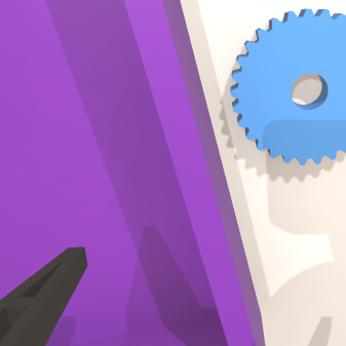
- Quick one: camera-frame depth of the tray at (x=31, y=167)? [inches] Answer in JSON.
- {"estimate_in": 5.8}
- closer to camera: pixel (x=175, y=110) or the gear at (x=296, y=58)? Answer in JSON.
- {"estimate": "pixel (x=175, y=110)"}
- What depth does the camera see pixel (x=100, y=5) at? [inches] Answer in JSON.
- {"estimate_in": 4.8}
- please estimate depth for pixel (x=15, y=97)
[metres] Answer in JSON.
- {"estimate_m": 0.138}
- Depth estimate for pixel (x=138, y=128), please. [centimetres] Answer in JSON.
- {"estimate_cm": 13.7}
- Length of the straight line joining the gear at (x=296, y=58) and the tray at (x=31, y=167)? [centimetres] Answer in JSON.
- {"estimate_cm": 9.8}
